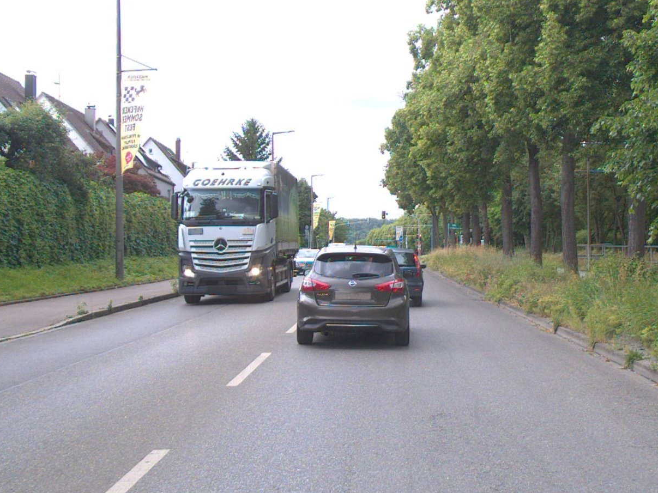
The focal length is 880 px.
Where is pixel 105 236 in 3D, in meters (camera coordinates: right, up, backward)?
(-8.97, 0.40, -36.54)

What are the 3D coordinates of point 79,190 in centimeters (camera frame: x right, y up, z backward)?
(-932, 202, -3417)

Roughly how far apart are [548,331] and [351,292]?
17.2 ft

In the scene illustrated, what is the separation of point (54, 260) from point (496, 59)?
16631 millimetres

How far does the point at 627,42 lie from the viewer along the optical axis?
14.1 metres

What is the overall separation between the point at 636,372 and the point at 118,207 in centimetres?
3086

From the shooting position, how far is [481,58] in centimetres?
2765

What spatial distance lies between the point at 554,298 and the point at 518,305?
3.75 m

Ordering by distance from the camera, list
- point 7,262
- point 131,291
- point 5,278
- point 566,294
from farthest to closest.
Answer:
point 131,291 > point 7,262 > point 5,278 > point 566,294

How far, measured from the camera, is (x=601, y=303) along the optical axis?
47.4ft

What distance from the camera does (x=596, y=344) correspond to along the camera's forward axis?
13456 millimetres

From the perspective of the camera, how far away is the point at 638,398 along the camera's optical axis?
8890mm

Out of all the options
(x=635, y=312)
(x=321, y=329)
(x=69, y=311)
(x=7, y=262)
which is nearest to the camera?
(x=635, y=312)

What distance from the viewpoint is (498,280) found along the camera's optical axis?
2679 cm

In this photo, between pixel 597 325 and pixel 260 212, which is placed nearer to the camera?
pixel 597 325

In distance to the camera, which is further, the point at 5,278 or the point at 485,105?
the point at 485,105

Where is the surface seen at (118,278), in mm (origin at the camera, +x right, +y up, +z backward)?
(-7418, -1084, -32024)

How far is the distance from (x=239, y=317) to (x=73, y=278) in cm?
1097

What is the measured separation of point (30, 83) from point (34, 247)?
39.8 meters

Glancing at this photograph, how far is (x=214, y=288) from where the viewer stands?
25130mm

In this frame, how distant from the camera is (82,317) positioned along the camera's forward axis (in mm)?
19941

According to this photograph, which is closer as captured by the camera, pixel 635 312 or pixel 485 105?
pixel 635 312

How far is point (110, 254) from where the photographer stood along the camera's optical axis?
37.6 m
